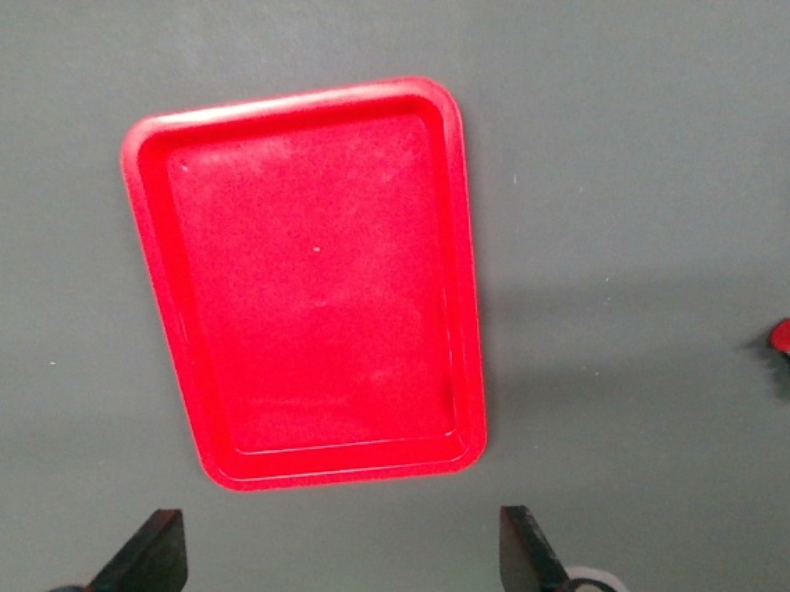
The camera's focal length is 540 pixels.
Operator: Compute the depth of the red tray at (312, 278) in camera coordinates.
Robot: roughly 46.7 centimetres
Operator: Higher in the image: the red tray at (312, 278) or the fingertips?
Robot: the red tray at (312, 278)
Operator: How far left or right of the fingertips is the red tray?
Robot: 4.7 centimetres to the left
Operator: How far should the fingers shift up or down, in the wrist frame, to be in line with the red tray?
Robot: 8.8 centimetres up
